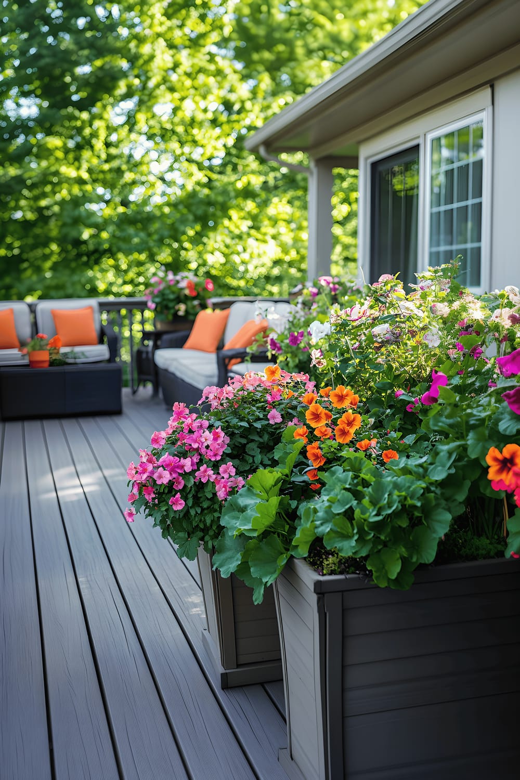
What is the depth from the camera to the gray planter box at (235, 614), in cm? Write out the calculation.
Opposite edges: (209, 554), (224, 688)
Actual span parallel to the image plane ≈ 38.5 cm
Span in pixels = √((224 − 209)² + (688 − 554)²) = 135 px
Focal length ≈ 750 px
Depth = focal length × actual span / span in pixels = 750 × 38.5 / 135 = 213.9 cm
